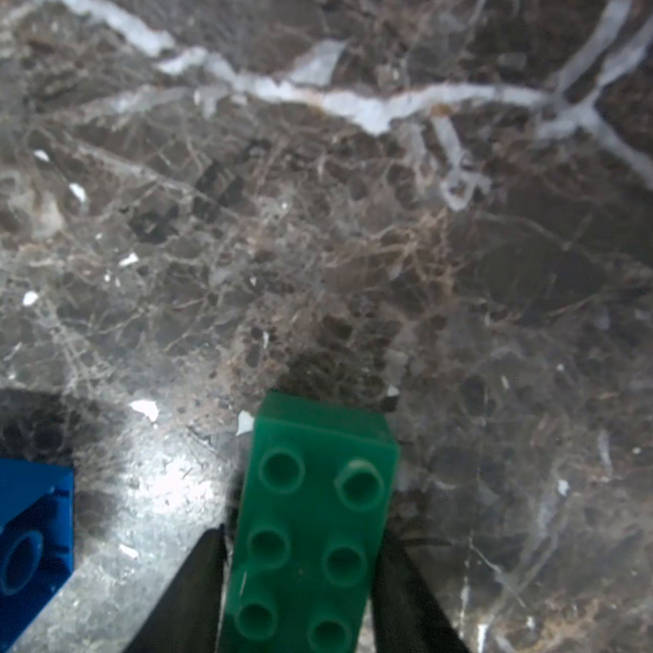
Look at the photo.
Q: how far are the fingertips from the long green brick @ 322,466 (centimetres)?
About 3.0 cm.
